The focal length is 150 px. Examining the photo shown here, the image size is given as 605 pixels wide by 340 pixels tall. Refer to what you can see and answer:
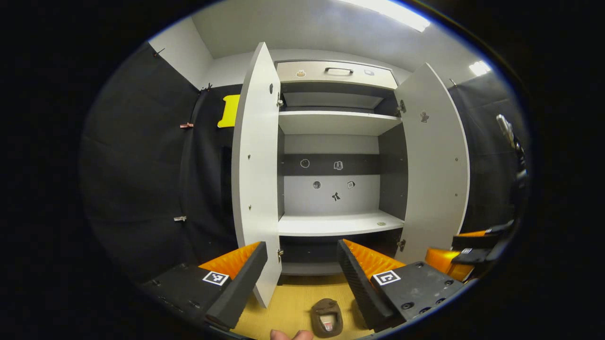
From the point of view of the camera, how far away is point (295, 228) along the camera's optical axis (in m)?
0.494

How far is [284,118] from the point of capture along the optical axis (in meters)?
0.536

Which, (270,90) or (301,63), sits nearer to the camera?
(270,90)

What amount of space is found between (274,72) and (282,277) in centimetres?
93.2

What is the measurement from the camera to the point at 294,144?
0.747m

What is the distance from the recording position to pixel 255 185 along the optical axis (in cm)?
28.7

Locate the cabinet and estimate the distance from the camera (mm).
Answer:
(338,224), 523 mm

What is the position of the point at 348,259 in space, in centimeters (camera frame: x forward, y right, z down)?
(10.3, 3.8, 8.3)

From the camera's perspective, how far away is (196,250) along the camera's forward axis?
30.34 inches

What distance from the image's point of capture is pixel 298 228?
0.494 meters

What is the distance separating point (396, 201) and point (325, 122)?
0.478m

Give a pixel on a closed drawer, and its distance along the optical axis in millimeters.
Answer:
(335,73), 471 millimeters

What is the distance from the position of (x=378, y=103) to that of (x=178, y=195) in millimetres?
1355

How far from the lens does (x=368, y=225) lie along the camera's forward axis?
1.564 ft

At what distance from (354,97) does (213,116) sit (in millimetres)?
965

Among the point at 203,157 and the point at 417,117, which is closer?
the point at 417,117

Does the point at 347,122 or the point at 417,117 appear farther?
the point at 347,122

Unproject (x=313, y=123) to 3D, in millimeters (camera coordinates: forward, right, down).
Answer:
(585, 43, -228)

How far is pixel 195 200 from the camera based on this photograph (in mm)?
838
